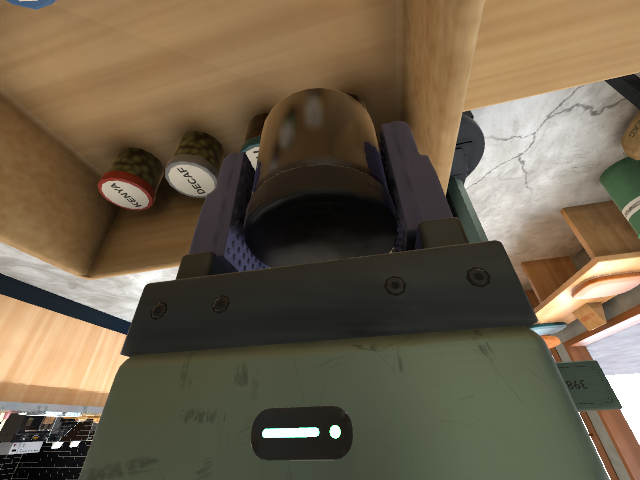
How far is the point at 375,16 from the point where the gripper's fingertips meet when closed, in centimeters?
17.1

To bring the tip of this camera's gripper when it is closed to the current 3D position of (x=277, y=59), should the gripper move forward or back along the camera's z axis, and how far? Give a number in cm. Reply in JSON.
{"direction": "forward", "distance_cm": 10.8}

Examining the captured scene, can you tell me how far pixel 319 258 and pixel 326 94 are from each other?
67 mm

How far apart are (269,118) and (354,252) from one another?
0.07 metres

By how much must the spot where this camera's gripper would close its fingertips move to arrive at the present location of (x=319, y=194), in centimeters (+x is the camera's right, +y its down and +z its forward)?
(0.0, 1.8, -4.6)

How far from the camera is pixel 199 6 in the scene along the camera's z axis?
0.20 meters

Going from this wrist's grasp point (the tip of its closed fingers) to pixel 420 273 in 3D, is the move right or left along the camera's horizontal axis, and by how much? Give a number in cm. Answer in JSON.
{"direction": "right", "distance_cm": 2.3}

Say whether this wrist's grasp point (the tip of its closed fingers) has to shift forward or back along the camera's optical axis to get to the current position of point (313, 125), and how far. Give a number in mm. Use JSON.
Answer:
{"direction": "back", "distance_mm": 28}

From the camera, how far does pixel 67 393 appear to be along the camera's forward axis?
8.967 ft

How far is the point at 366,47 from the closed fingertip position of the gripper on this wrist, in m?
0.17

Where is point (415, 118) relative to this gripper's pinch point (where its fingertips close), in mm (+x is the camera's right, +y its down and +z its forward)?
(79, -69, 99)

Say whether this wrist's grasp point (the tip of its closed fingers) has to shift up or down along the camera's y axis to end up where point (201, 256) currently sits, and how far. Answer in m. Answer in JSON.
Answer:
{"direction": "down", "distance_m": 0.037}

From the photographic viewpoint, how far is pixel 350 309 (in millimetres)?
62

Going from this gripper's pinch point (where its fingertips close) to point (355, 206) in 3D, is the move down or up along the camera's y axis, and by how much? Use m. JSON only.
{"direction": "down", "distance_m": 0.021}

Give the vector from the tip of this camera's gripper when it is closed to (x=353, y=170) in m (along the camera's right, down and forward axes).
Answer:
(0.011, 0.009, -0.040)

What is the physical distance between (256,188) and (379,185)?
0.143 feet

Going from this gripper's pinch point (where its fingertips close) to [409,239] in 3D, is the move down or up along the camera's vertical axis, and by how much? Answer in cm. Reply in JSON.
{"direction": "down", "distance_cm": 3.1}

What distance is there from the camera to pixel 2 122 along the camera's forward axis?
0.25 m

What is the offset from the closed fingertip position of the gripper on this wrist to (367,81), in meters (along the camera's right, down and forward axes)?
(0.044, -0.114, 0.125)

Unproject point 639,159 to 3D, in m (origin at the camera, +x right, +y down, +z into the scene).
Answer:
(1.547, -0.390, 1.329)
